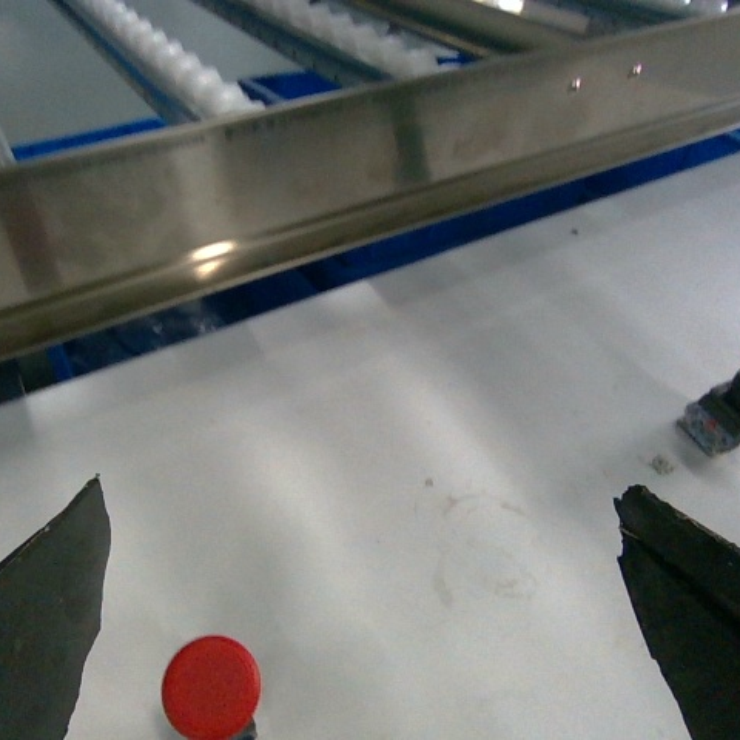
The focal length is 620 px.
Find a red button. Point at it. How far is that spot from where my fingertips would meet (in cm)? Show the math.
Where the fingertips would meet: at (358, 520), depth ~ 10.0 cm
Red button: at (211, 685), depth ~ 23.5 cm
Forward = object depth - fingertip depth = 23.5 - 10.0 = 13.5 cm
Right of the fingertips ~ -4.4 cm
Down from the fingertips ~ 9.4 cm
Total distance = sqrt(forward**2 + right**2 + down**2) = sqrt(13.5**2 + (-4.4)**2 + 9.4**2) = 17.0 cm
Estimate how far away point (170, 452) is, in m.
0.385
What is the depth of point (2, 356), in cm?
32.8
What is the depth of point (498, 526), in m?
0.366
